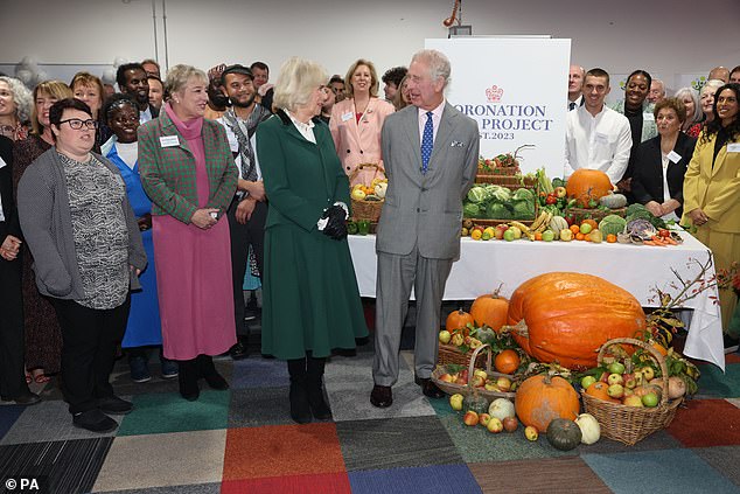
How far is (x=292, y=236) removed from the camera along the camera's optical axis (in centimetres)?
292

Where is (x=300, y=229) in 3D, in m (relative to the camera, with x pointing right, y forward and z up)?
(-0.31, 2.92, 0.08)

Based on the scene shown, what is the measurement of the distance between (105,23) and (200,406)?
7696mm

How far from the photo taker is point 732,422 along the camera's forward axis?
10.4ft

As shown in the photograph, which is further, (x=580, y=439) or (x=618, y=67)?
(x=618, y=67)

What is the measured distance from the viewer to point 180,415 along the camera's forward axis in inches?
126

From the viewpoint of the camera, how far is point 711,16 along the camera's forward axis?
404 inches

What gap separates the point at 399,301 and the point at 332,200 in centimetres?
62

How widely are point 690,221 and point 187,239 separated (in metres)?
3.20

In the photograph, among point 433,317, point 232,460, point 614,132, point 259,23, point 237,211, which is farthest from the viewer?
point 259,23

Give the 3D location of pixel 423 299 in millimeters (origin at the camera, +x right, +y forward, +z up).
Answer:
(264, 3219, -261)

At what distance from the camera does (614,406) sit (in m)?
2.83

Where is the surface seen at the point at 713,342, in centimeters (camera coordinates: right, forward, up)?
(186, 350, -52)

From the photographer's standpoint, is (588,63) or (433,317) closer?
(433,317)

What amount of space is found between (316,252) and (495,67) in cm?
194

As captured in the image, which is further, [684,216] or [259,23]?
[259,23]

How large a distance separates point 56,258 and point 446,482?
185 centimetres

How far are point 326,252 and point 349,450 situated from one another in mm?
881

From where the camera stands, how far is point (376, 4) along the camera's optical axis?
9.73 metres

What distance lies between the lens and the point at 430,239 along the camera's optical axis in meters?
3.07

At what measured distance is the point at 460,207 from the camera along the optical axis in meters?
3.14

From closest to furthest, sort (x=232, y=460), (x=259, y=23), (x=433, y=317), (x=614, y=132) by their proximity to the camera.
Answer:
(x=232, y=460), (x=433, y=317), (x=614, y=132), (x=259, y=23)

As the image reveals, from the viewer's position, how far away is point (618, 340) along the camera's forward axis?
2922 mm
